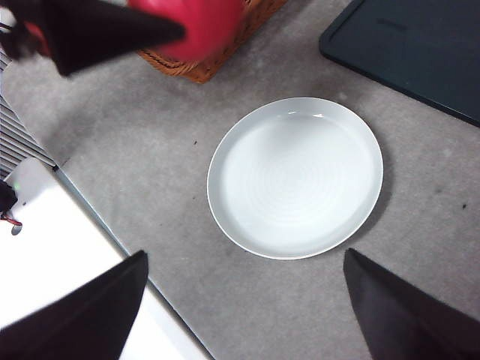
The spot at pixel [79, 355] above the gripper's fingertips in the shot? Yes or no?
No.
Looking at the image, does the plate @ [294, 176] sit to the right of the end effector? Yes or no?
Yes.
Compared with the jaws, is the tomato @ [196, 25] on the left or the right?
To grasp the tomato @ [196, 25], the jaws have to slide left.
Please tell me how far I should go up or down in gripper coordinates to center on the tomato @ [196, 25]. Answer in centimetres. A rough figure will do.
The gripper's vertical error to the tomato @ [196, 25], expressed in its own frame, is 9 centimetres up.
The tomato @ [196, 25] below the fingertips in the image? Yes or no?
No.
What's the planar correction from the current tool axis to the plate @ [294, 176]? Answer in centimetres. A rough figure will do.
To line the gripper up with the plate @ [294, 176] in its own frame, it should move 5 centimetres right and 6 centimetres down.
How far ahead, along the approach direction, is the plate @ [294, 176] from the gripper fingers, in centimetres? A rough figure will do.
Along the tool axis, the plate @ [294, 176] sits beyond the tool tip by 24 centimetres.
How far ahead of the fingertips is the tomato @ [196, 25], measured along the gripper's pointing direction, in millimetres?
Projected onto the approach axis, the distance from the fingertips to the tomato @ [196, 25] comes to 149 millimetres.
